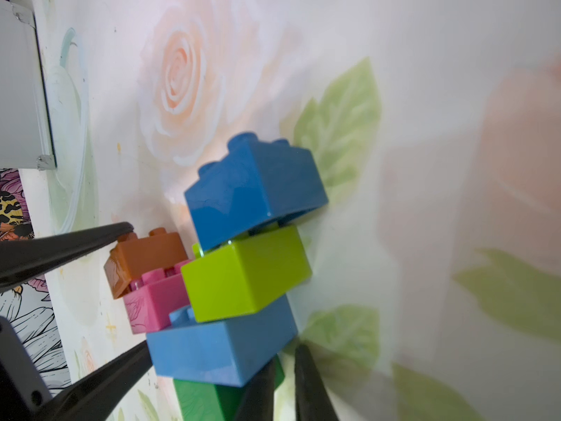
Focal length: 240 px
- In three-dimensional space, how far apart are the point at <341, 48> and the point at <363, 406> (mm)? A rough figure will do.
- around 116mm
- Which has the larger distance to the camera, the point at <300, 234> or the point at <55, 31>?
- the point at <55, 31>
- What is the distance between the camera and the point at <341, 48> (mm)? A rough figure will do.
- around 75mm
- the depth at the point at <263, 57> (mm)? A rough figure will do.
- around 93mm
- How much distance lies between the point at <300, 234> and the point at <55, 31>, point to point (mm)? A rough figure will do.
- around 325mm
